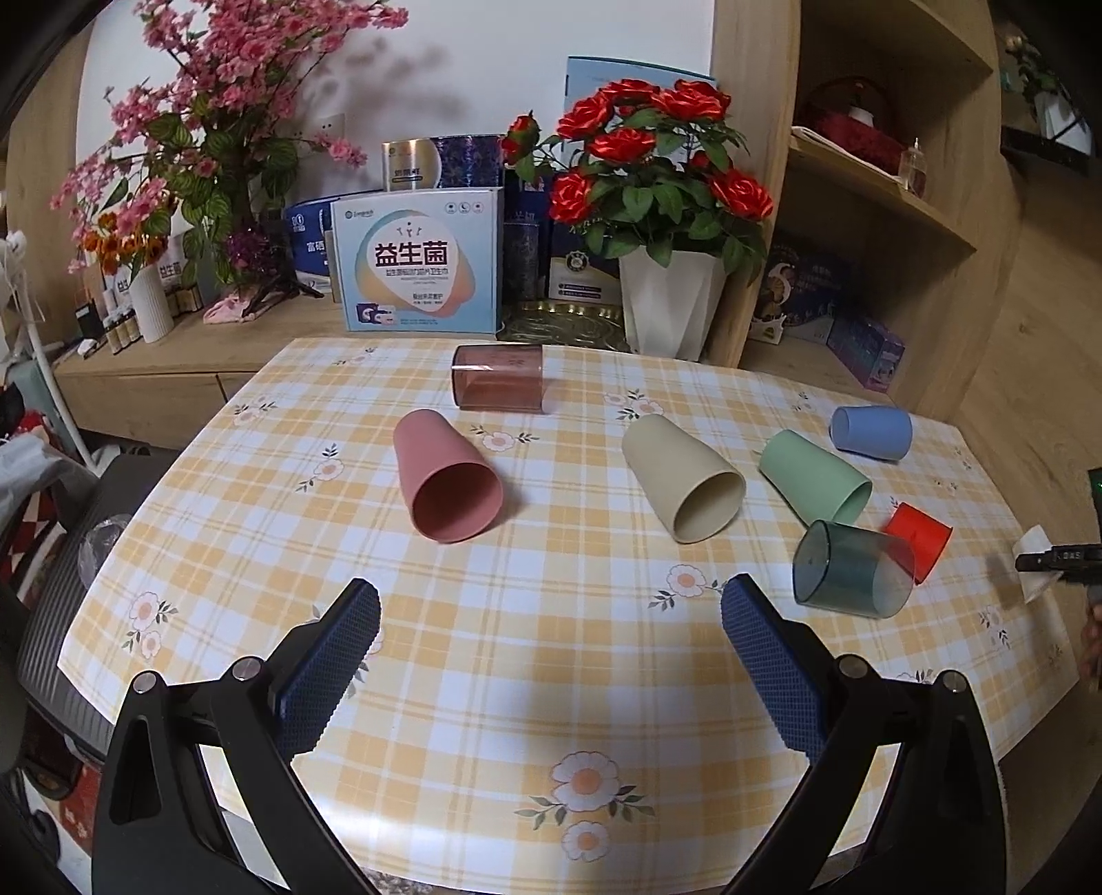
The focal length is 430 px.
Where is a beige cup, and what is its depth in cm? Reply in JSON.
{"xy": [682, 479], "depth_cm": 29.8}
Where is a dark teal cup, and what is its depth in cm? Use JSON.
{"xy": [851, 569], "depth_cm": 24.2}
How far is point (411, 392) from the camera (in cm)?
47.0
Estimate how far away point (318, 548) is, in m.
0.297
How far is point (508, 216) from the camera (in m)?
0.662
